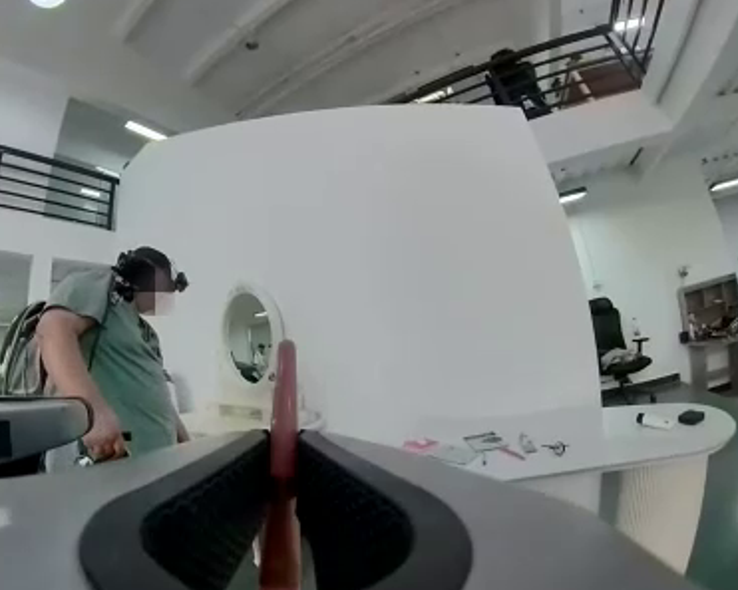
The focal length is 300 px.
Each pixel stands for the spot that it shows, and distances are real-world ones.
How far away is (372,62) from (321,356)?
5.538 meters

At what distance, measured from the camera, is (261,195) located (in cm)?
177.2

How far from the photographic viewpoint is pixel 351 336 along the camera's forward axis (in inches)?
58.10

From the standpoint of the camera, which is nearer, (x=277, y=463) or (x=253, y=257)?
(x=277, y=463)

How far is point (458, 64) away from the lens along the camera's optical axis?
15.618ft

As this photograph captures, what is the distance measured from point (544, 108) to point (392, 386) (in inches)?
122.17

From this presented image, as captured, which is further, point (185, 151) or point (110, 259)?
point (110, 259)

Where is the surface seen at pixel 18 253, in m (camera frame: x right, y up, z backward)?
(-3.494, 0.443, -1.727)

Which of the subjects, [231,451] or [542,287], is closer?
[231,451]

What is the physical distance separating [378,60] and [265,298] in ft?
17.316

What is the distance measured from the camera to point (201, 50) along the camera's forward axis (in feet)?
12.000

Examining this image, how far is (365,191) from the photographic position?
1.489 meters

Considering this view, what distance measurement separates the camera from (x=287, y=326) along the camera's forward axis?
1636mm

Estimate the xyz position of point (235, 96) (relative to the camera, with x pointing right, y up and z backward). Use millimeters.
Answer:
(-2355, 3875, -4711)

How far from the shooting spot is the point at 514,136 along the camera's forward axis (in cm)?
123.4

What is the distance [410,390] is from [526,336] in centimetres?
52.9

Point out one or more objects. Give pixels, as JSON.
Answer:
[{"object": "thin red stick", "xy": [279, 551]}]

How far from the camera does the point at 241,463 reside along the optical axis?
0.082 metres
